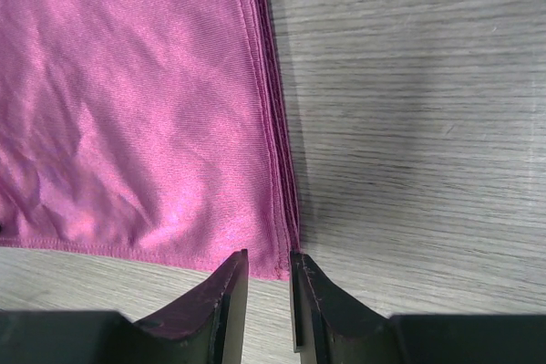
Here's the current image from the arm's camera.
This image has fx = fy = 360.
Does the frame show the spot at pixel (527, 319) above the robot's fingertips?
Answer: no
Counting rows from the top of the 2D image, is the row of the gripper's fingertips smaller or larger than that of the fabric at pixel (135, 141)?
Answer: larger
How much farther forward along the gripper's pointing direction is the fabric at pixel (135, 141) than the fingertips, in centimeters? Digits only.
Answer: 5
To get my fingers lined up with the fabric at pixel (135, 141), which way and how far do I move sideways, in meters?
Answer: left by 0.06
